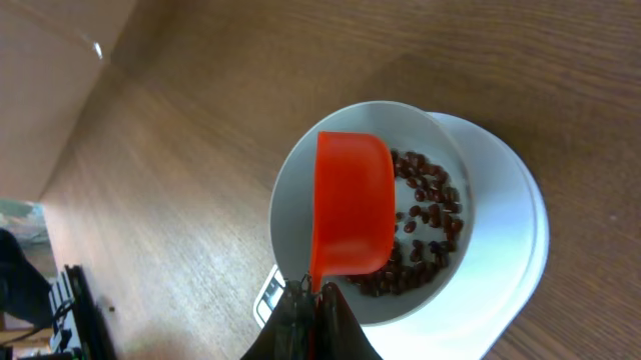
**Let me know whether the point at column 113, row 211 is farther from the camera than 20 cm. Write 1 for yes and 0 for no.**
1

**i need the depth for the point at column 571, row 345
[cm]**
17.3 cm

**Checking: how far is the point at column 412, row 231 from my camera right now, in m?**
0.193 m

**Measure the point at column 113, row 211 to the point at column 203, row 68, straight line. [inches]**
11.0 in

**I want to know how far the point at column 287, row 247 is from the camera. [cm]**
20.2 cm

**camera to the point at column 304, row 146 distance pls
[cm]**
20.7 cm

